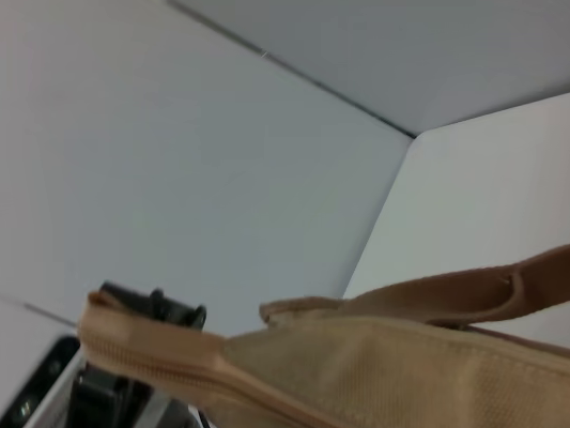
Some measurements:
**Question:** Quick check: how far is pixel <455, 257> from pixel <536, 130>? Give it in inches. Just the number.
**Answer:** 5.6

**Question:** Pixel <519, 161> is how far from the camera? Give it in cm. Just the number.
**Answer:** 62.4

